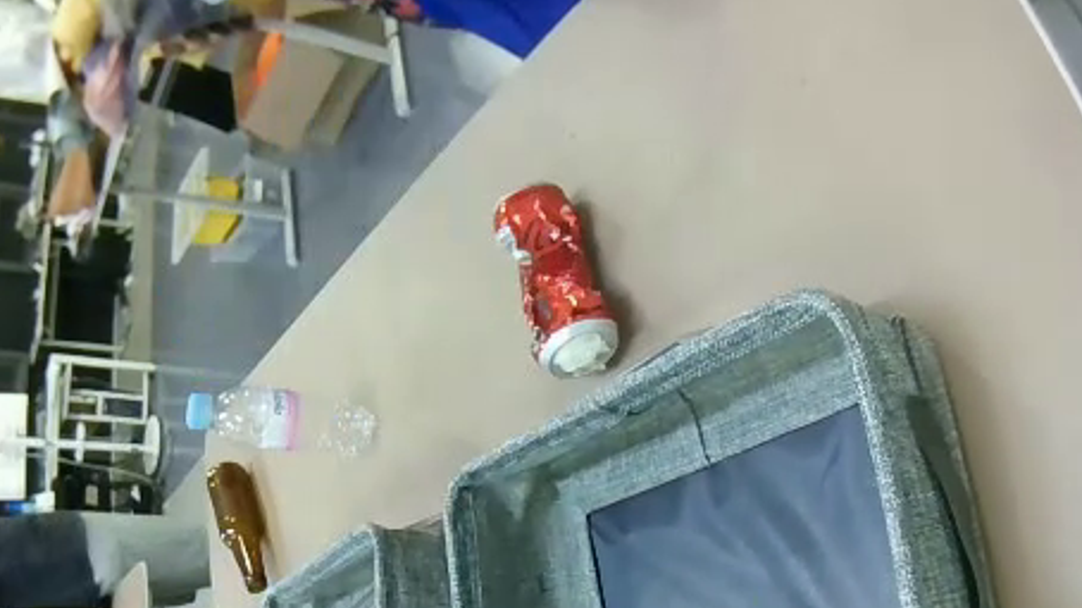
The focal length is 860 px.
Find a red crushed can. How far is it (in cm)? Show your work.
Position in the image: (551, 277)
Opposite edges: (522, 293), (595, 269)
Size in pixels = sqrt((595 - 522)^2 + (293 - 269)^2) = 77 px
True size ≈ 4.8 cm
Distance = focal length * true size / size in pixels = 860 * 4.8 / 77 = 53.6 cm
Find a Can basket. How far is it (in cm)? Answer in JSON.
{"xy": [913, 511], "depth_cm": 28.4}
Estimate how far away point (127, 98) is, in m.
2.072
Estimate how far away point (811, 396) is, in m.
0.383
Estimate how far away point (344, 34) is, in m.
2.419
